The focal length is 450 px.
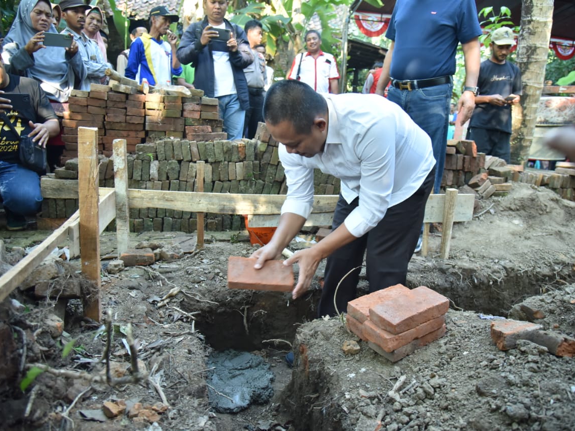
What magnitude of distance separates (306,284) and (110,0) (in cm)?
864

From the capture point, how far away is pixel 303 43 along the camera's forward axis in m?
10.3

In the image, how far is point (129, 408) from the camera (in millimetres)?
2168

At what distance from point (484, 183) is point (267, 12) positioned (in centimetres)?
710

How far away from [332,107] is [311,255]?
86cm

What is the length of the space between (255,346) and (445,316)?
1.95 m

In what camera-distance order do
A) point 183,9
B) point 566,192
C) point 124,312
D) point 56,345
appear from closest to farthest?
1. point 56,345
2. point 124,312
3. point 566,192
4. point 183,9

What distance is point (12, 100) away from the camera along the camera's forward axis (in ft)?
14.7

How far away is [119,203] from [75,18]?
2.87 meters

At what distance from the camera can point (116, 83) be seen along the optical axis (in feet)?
16.6

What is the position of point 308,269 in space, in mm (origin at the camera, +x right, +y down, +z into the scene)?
(127, 322, 2717)

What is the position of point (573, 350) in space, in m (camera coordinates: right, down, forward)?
(1.43, 0.67, 2.24)

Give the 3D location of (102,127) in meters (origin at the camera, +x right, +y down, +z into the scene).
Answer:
(-2.11, -1.00, 5.23)

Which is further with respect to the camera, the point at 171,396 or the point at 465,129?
the point at 465,129

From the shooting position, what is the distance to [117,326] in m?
2.78

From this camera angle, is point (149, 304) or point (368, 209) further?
point (149, 304)

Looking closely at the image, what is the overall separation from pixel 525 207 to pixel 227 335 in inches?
152

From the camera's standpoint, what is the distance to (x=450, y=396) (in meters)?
2.19

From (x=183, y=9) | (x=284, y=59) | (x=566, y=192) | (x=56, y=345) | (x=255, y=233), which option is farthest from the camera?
(x=284, y=59)

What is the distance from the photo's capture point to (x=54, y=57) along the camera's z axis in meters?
5.18

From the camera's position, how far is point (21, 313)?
2.18m

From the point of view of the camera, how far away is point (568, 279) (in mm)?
4516

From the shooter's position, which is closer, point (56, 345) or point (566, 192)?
point (56, 345)
